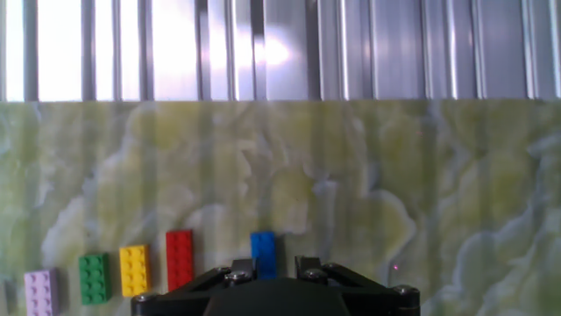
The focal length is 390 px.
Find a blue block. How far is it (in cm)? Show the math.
Location: (264, 254)
Endpoints: (251, 256), (275, 254)
Apparent size = sqrt((275 - 251)^2 + (256 - 254)^2) = 24 px
True size ≈ 1.6 cm
Depth = focal length * true size / apparent size = 390 * 1.6 / 24 = 26.0 cm
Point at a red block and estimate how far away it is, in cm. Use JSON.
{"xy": [178, 238], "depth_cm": 26.8}
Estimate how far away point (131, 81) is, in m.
0.283
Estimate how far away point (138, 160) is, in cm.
27.9
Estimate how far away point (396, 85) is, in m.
0.292
